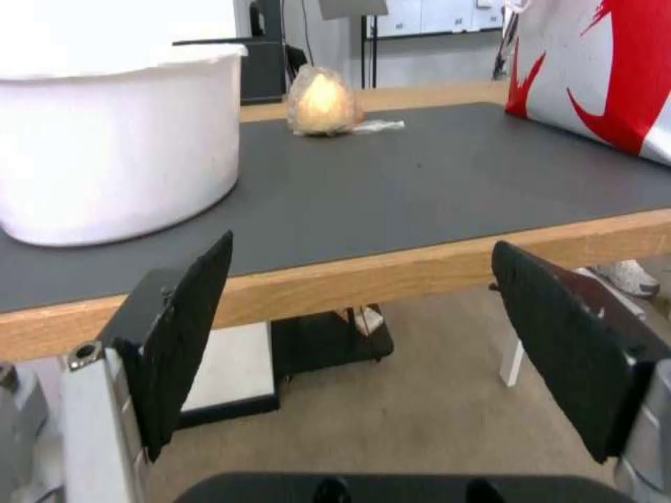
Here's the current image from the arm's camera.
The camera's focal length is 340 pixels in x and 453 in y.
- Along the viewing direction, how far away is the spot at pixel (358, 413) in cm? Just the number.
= 111.9
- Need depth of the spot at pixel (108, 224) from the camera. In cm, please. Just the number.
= 25.0
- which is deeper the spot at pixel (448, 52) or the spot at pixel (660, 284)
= spot at pixel (448, 52)
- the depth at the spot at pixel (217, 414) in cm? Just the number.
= 110.6
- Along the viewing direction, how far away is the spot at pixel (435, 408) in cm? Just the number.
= 112.3
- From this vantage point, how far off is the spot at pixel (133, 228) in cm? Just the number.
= 25.9
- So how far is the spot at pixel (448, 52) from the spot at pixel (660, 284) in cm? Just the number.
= 219.2
